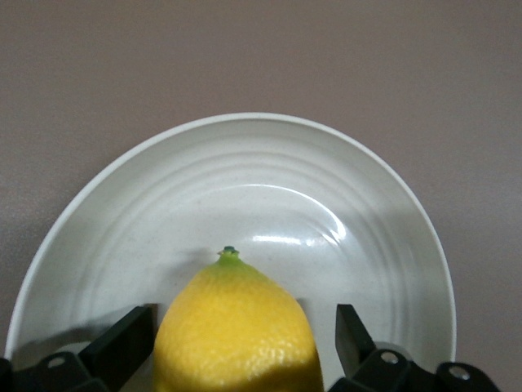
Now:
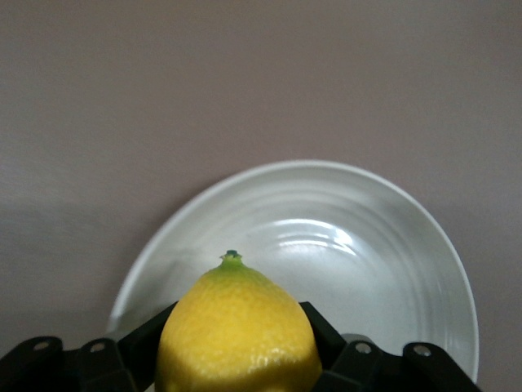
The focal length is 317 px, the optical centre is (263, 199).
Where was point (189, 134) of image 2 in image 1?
[112, 87]
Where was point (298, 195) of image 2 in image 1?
[237, 154]
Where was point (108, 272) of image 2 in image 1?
[5, 245]
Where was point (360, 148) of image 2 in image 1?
[310, 110]
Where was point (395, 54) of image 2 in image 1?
[347, 13]
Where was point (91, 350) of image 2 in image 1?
on the gripper
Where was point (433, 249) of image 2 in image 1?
[391, 218]
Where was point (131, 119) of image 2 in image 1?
[39, 67]
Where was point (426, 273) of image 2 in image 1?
[385, 246]
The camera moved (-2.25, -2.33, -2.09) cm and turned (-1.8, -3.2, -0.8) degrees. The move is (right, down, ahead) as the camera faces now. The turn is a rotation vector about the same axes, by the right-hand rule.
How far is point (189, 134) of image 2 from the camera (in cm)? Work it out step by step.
In image 1: (112, 87)
Lens distortion: small
With the camera's turn undone = (112, 87) rotated by (1.8, 3.2, 0.8) degrees = (133, 77)
Shift in y = 77 - 134 = -57 px
Pixels from centre = 77 - 199 = -122 px
Depth = (focal length · move down - pixels from centre · move ahead) / shift = (317 · (-2.33) - (-122) · (-2.09)) / (-57) = (-738.61 - 254.98) / (-57) = -993.59 / (-57) = 17.4 cm
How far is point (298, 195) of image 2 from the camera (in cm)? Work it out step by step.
In image 1: (237, 154)
Lens distortion: small
With the camera's turn undone = (237, 154) rotated by (1.8, 3.2, 0.8) degrees = (255, 144)
Shift in y = 144 - 195 = -51 px
Pixels from centre = 144 - 199 = -55 px
Depth = (focal length · move down - pixels from centre · move ahead) / shift = (317 · (-2.33) - (-55) · (-2.09)) / (-51) = (-738.61 - 114.95) / (-51) = -853.56 / (-51) = 16.7 cm
